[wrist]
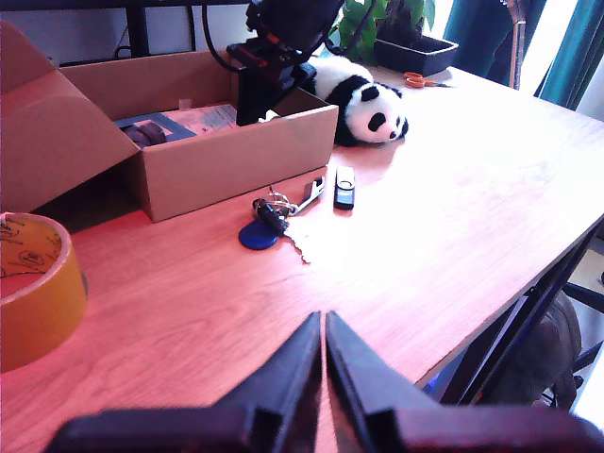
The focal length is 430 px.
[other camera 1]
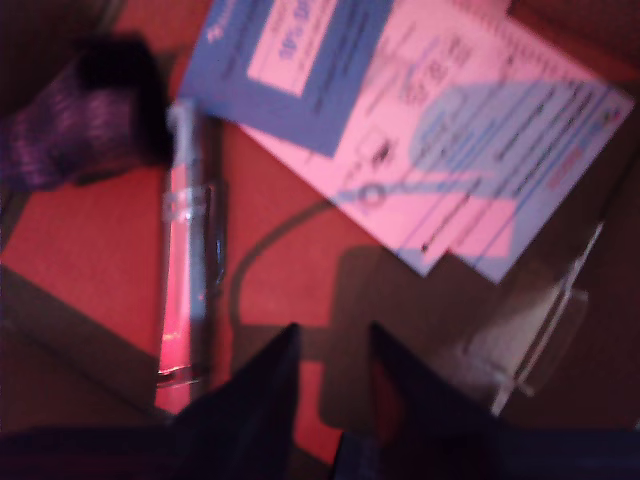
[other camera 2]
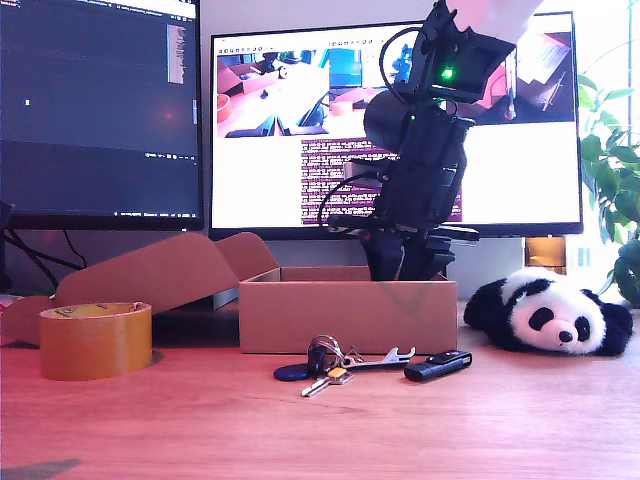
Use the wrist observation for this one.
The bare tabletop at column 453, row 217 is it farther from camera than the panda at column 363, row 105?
nope
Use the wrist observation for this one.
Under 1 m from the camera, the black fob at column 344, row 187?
yep
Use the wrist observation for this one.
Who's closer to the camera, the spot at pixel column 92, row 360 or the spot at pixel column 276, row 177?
spot at pixel column 92, row 360
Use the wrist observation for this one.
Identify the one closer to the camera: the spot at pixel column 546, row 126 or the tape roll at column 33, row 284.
tape roll at column 33, row 284
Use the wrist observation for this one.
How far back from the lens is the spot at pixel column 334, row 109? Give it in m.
0.428
